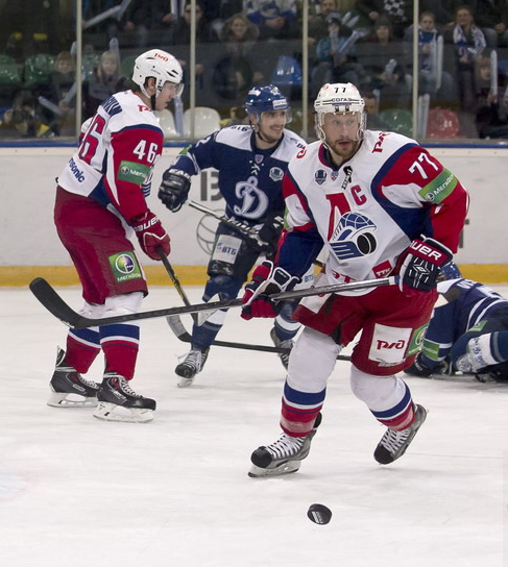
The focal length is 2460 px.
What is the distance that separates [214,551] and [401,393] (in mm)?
1391

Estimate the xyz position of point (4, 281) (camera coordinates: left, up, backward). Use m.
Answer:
(1.42, 0.01, -14.00)

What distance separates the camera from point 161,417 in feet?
25.2

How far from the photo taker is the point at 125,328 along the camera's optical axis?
7543mm

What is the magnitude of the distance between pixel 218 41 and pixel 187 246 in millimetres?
1493

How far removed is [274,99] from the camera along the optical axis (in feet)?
28.9

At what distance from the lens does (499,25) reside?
15.4 meters

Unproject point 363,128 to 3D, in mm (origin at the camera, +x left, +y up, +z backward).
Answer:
(-262, 370, -5879)

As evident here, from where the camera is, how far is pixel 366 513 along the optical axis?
5.34 m

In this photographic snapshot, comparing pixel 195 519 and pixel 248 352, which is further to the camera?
pixel 248 352

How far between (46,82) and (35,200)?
105 cm

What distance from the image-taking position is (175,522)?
204 inches

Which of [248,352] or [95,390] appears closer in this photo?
[95,390]

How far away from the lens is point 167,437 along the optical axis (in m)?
7.04

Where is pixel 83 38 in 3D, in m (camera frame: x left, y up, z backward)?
(1.01, 1.46, -14.60)

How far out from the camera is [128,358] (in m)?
7.58

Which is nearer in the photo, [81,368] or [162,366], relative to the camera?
[81,368]

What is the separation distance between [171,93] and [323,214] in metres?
2.08

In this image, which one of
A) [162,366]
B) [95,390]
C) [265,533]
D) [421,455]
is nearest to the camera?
[265,533]

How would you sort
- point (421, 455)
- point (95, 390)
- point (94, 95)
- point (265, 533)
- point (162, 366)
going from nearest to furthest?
point (265, 533), point (421, 455), point (95, 390), point (162, 366), point (94, 95)

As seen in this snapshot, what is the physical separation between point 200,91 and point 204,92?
0.13ft

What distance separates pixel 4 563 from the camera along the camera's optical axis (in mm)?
4559

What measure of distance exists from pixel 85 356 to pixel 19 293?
222 inches
